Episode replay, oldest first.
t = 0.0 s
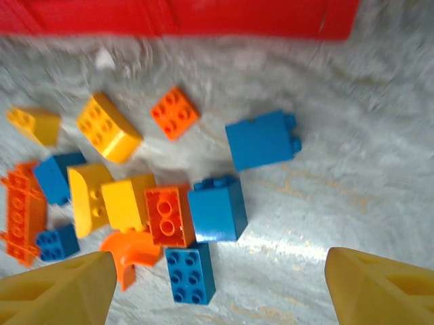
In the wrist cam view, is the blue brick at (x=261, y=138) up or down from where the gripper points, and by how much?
1.4 cm up

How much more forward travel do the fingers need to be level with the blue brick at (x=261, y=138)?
8.7 cm

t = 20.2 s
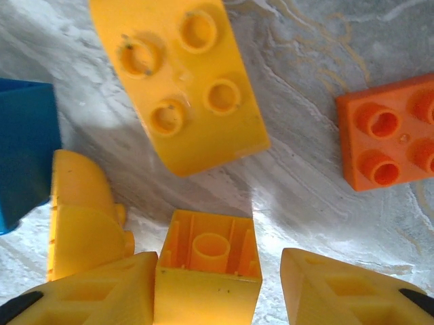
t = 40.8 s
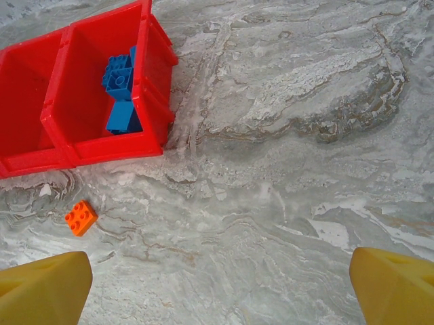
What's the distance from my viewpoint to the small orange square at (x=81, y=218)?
31.5 cm

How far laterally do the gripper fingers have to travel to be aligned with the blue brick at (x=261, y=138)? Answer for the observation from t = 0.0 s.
2.7 cm to the right

